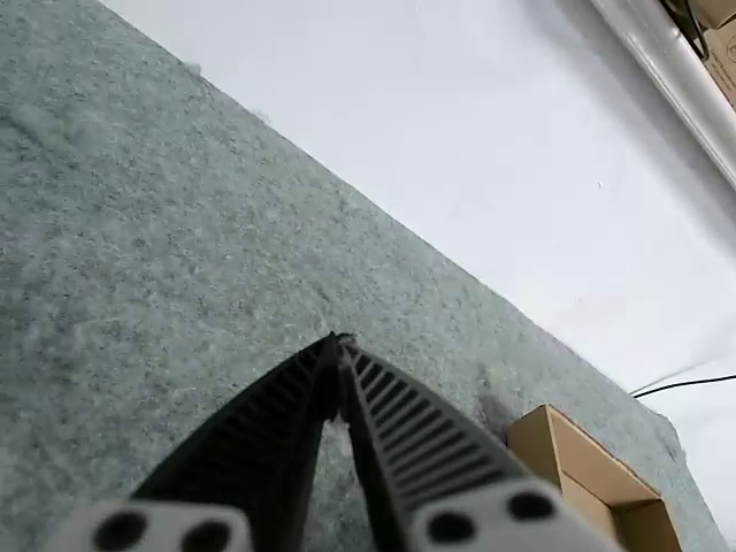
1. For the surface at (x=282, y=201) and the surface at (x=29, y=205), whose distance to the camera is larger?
It would be the surface at (x=282, y=201).
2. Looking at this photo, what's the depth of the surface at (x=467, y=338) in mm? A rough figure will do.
451 mm.
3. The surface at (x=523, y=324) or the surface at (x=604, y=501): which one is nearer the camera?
Pretty sure it's the surface at (x=604, y=501).
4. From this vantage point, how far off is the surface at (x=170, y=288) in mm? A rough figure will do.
Around 259 mm.
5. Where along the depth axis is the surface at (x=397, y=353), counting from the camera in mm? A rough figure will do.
Somewhere near 361 mm.
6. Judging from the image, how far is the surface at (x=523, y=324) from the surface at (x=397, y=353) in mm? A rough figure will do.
About 255 mm apart.
